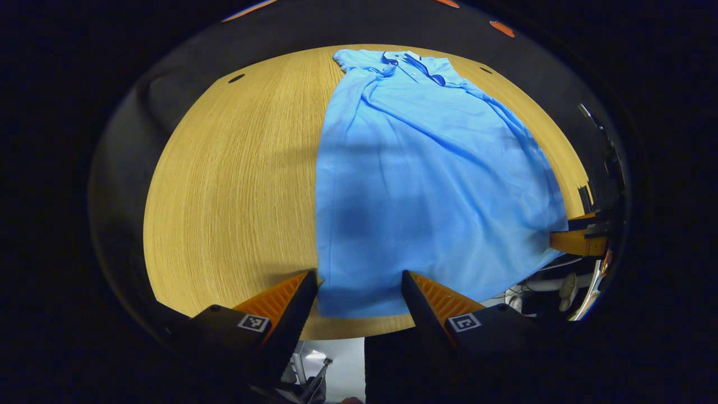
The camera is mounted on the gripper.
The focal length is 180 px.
### How far is the hem near x=359, y=306 from where the picture was taken?
Approx. 12.8 centimetres.

### How far is the tabletop near x=230, y=185 from where the picture was taken?
Approx. 16.9 centimetres.

### How far is the spot at pixel x=354, y=336 from where the picture was taken?
Approx. 12.2 centimetres.

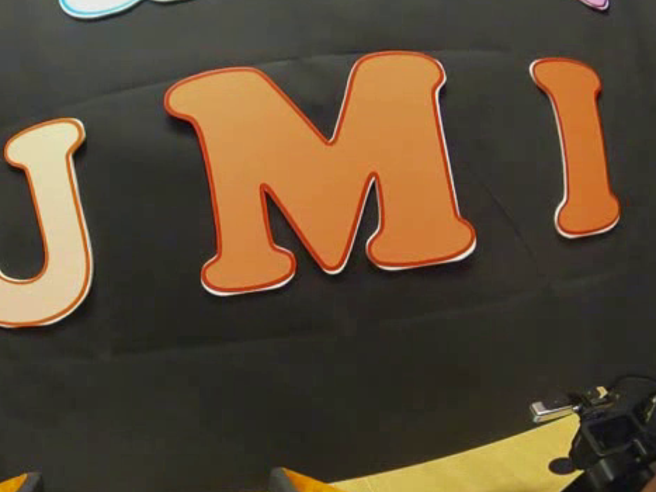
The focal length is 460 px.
### How far is the spot at pixel x=323, y=183 from where the picture was taken?
Approx. 55.4 centimetres.

### How far is the spot at pixel x=523, y=194 from where the picture was taken?
Approx. 59.8 centimetres.

### How far is the spot at pixel x=401, y=101 from where the picture was taken?
Approx. 56.5 centimetres.

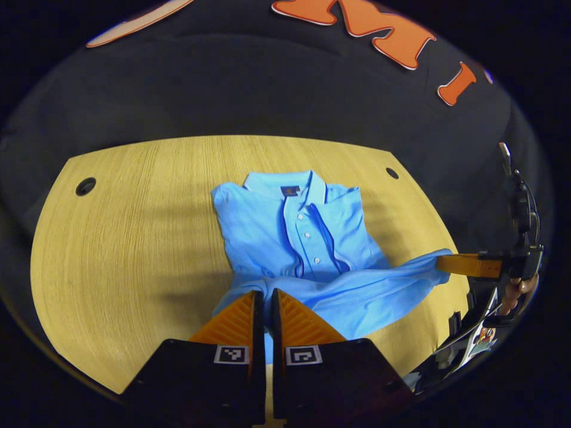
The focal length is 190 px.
### How far is the round-cornered wooden table near x=125, y=261 from where the picture was taken?
Approx. 19.8 centimetres.

### How far is the spot at pixel x=175, y=87 from where the picture was taken?
Approx. 25.1 centimetres.

### How far is the light blue polo shirt near x=297, y=237 from where the picture was taken?
Approx. 31.1 centimetres.

